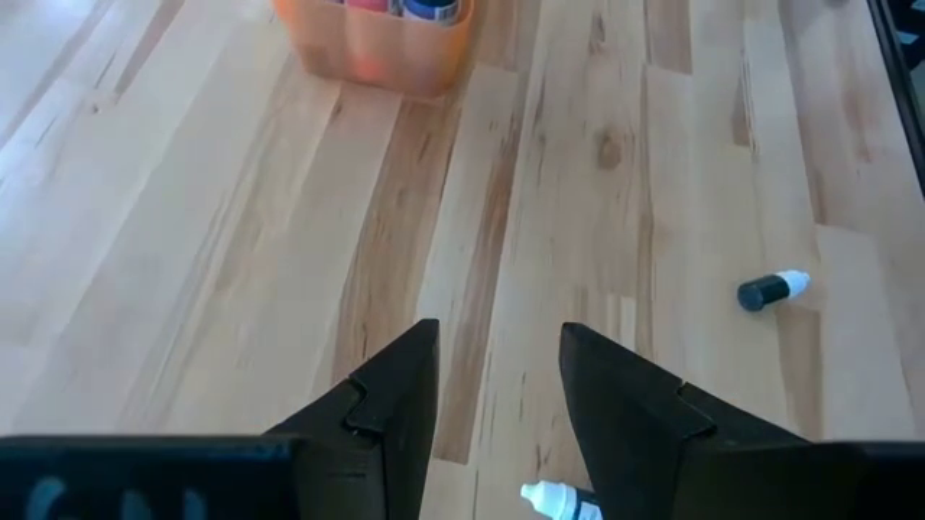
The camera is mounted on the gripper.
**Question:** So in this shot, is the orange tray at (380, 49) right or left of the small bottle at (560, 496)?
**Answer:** Left.

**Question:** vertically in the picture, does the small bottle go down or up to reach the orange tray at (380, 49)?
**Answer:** Up.

